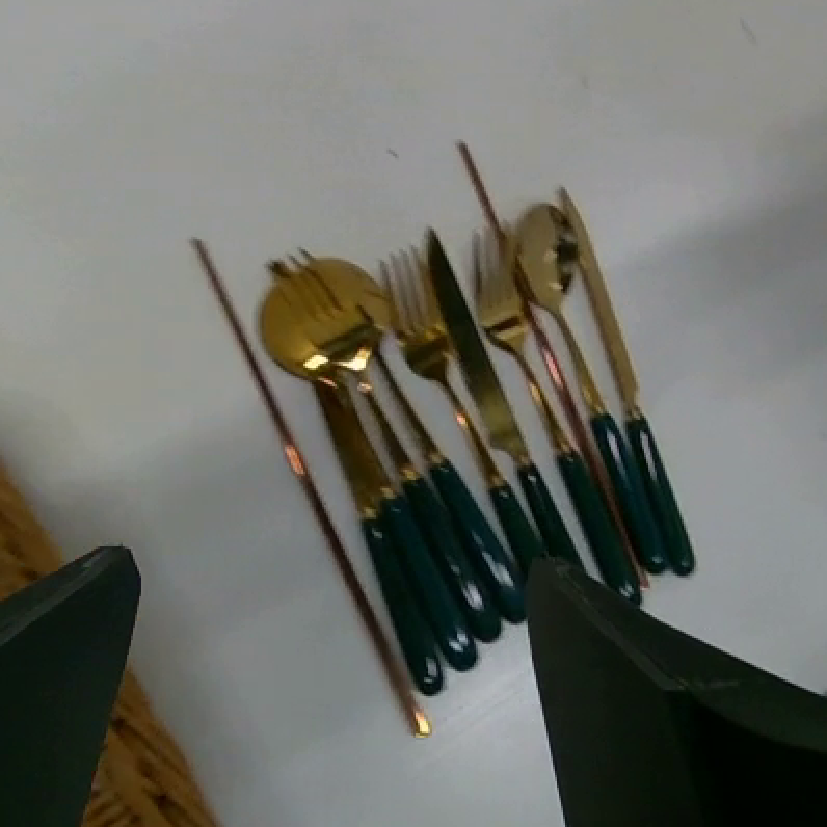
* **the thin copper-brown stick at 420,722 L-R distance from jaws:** 33 mm to the right
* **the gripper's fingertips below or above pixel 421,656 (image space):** above
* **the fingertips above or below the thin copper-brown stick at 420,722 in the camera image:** above
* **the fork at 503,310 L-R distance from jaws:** 72 mm to the right
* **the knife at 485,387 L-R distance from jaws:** 63 mm to the right
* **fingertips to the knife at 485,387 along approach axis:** 190 mm
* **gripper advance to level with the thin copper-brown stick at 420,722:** 62 mm
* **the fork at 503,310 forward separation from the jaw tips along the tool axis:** 220 mm
